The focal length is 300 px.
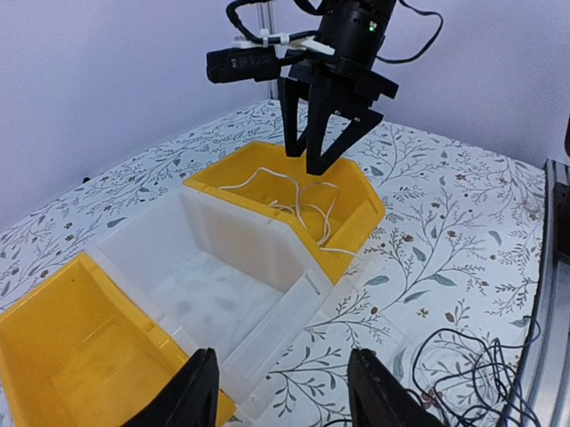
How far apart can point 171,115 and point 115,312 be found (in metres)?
0.551

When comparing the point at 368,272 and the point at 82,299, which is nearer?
the point at 82,299

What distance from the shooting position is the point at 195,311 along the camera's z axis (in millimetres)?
263

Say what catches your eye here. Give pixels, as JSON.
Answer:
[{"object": "black cables", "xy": [472, 373]}]

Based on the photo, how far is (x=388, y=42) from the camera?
1.815 ft

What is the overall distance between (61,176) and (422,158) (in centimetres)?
68.4

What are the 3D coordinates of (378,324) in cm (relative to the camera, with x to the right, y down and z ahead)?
(8.2, 9.8, 23.7)

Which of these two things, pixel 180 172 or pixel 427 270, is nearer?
pixel 427 270

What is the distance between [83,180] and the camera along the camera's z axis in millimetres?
544

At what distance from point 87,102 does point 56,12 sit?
0.200m

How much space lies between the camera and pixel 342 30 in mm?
213

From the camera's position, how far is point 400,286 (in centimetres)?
26.6

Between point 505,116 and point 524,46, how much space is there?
14.3 cm

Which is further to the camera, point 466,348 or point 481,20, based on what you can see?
point 481,20

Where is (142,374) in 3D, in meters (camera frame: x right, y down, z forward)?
(-0.117, 0.137, 0.209)

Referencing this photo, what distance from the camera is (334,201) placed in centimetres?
33.8

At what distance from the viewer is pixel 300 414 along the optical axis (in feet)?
0.597

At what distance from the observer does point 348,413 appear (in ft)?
0.587
